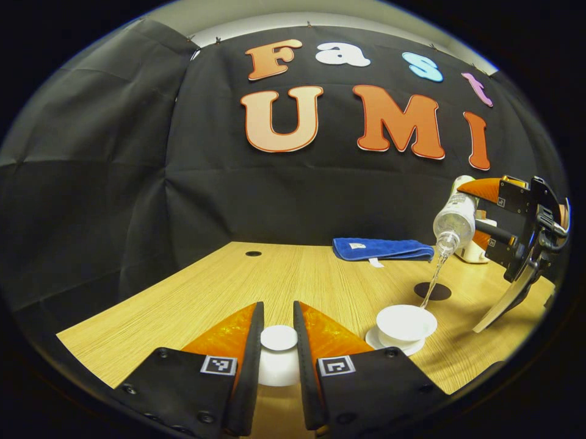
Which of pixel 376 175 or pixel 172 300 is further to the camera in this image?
pixel 376 175

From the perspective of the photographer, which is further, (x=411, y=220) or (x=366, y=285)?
(x=411, y=220)

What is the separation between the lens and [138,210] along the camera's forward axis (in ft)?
1.60

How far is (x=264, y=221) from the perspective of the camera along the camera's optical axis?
75.8 centimetres

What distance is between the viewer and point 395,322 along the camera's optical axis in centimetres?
19.8

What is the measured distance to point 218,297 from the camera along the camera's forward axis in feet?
1.13

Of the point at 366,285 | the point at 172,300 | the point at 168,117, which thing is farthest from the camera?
the point at 168,117

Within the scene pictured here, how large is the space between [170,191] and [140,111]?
37.6cm

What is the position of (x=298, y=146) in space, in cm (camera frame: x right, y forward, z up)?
(2.3, 67.0, 30.3)

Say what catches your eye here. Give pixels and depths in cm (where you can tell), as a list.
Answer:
- bottle [453, 216]
- open white teacup [406, 321]: 19.4 cm
- folded blue cloth [381, 248]: 63.4 cm
- wooden table [228, 292]: 36.9 cm
- white teacup lid [278, 357]: 8.1 cm
- dark round coaster [442, 291]

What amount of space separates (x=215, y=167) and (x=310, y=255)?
1.717 feet

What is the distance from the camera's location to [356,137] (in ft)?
2.06

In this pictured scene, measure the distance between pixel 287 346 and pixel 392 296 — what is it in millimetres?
372

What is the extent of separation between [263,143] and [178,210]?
439 millimetres

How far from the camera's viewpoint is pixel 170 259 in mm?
648

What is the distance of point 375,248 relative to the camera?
2.099 feet

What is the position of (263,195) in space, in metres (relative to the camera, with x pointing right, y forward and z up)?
(-0.112, 0.730, 0.104)

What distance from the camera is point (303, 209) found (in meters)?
0.72
